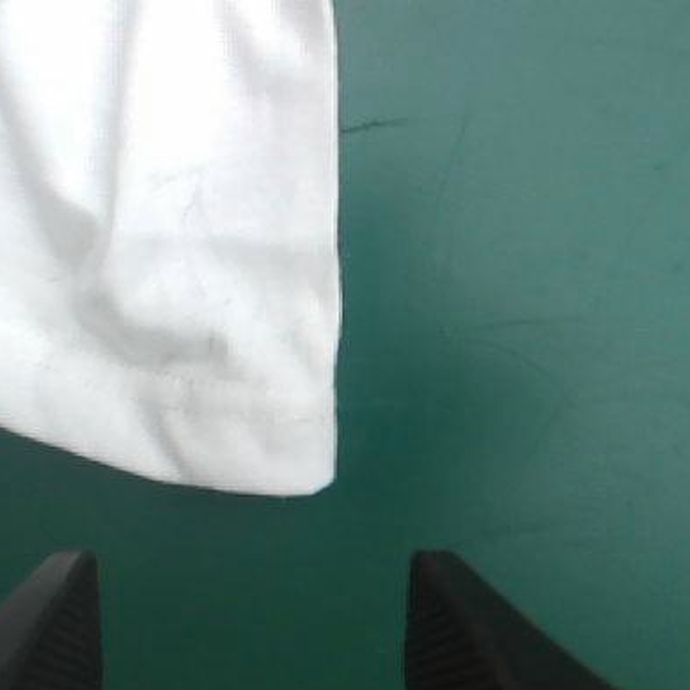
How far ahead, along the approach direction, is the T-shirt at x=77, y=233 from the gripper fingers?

70 mm.

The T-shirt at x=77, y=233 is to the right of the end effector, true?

No.

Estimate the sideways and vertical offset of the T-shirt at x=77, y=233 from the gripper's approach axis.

Left 33 mm and up 40 mm.

